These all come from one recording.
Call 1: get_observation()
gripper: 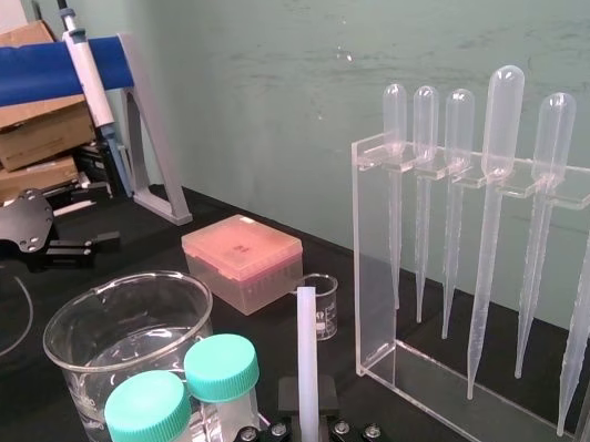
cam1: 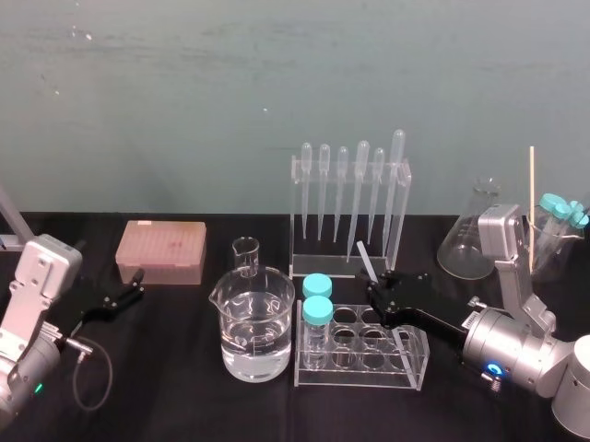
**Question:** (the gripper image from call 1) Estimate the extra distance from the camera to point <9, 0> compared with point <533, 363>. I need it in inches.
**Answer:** The extra depth of point <9, 0> over point <533, 363> is 74 inches.

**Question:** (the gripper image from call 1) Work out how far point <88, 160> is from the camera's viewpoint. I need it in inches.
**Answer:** The estimated depth of point <88, 160> from the camera is 69 inches.

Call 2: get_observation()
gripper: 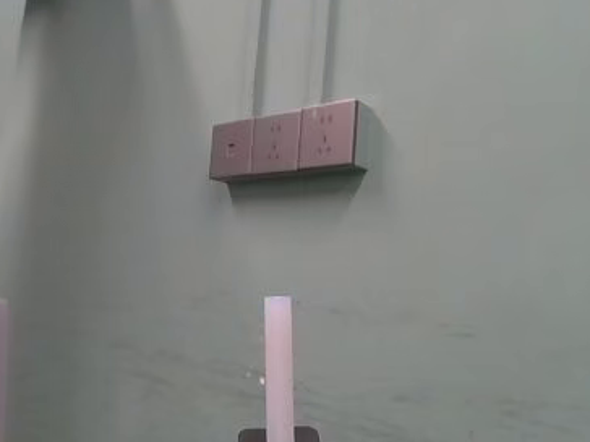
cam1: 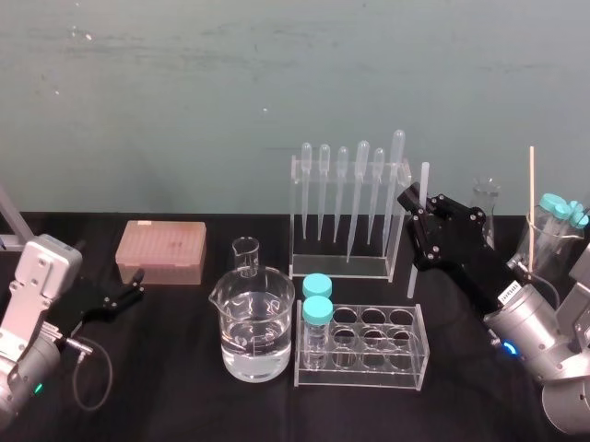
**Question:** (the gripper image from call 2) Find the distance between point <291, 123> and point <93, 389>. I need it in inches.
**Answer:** A string stretched from point <291, 123> to point <93, 389> would measure 25 inches.

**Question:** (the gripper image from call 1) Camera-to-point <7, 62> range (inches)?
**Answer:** The range from the camera to point <7, 62> is 20 inches.

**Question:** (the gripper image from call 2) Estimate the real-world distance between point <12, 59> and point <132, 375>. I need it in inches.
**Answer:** The 3D distance between point <12, 59> and point <132, 375> comes to 37 inches.

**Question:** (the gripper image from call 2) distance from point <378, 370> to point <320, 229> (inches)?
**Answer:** From point <378, 370> to point <320, 229> it is 8 inches.

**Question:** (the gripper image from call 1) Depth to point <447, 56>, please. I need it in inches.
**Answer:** The distance between the lens and point <447, 56> is 26 inches.

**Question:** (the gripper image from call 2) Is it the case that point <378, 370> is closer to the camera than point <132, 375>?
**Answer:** Yes.

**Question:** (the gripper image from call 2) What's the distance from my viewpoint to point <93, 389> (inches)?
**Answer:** The camera sees point <93, 389> at a depth of 45 inches.

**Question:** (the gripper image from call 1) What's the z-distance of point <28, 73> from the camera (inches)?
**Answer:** The range from the camera to point <28, 73> is 21 inches.

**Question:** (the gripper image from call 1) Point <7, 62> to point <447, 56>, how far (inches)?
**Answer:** A string stretched from point <7, 62> to point <447, 56> would measure 23 inches.

